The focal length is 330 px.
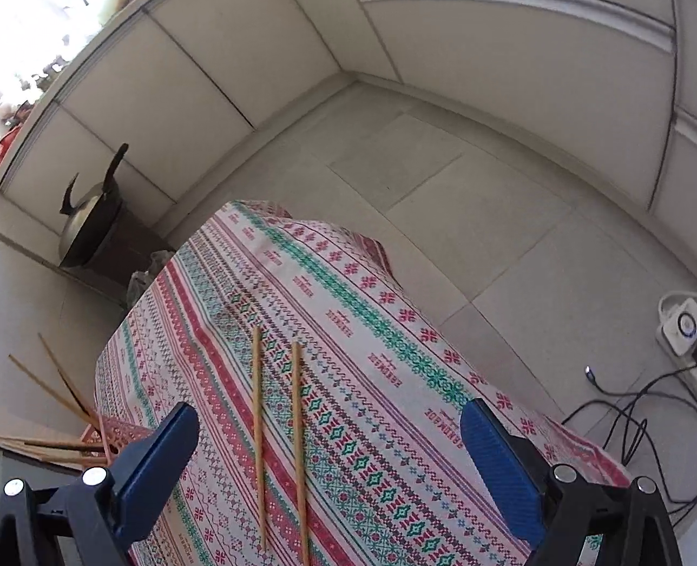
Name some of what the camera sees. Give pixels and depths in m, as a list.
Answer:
- cloth (390, 443): 0.240 m
- wok (87, 221): 0.714 m

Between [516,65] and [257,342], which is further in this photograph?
[516,65]

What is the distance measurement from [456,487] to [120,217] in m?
1.06

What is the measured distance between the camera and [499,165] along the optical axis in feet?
2.18

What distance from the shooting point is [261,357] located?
343 millimetres

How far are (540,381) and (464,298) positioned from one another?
0.644 feet

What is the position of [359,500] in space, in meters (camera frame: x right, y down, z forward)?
(0.011, 0.173, 0.226)

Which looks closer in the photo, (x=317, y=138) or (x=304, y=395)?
(x=304, y=395)

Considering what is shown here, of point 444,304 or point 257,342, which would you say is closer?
point 257,342

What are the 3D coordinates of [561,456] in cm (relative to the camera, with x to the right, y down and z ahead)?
(16.6, 12.7, 19.1)

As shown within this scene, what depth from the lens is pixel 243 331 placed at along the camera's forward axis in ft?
1.24

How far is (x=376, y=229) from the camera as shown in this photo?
0.73m

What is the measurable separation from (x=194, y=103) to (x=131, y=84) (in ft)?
0.79

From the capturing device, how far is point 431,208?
2.267 ft

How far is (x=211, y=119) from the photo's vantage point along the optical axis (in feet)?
3.28

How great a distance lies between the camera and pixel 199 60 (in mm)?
837

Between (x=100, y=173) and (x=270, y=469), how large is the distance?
1.15 metres

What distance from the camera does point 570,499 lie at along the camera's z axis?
0.172 ft
